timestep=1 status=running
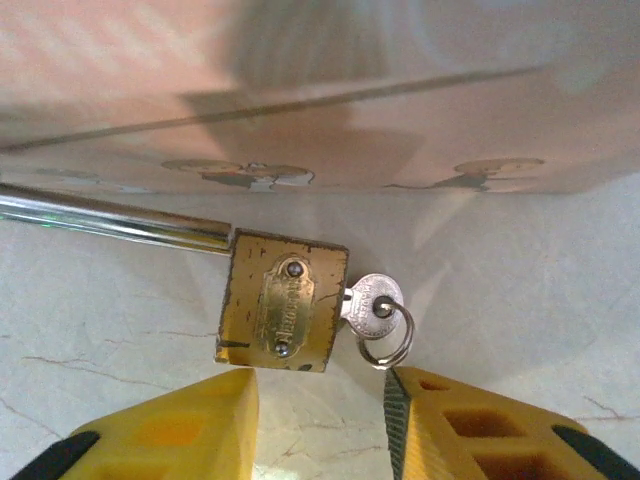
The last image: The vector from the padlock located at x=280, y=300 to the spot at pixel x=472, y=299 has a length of 4.6 cm.
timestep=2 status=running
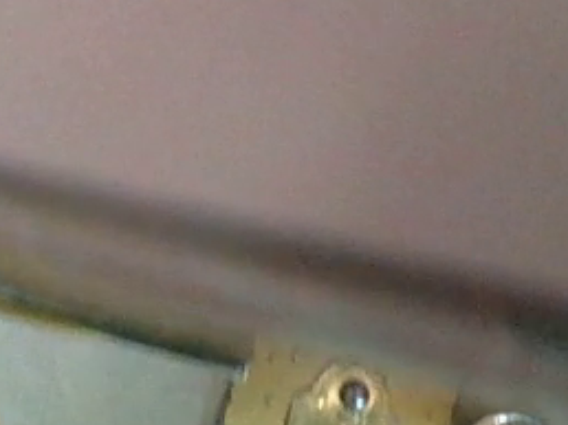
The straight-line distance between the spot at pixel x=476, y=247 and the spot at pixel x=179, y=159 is 4.2 cm.
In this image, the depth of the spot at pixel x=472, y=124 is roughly 11.2 cm.
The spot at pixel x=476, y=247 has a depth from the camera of 11.0 cm.
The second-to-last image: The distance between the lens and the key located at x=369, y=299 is 9.4 cm.
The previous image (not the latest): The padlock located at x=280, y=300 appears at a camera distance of 8.4 cm.
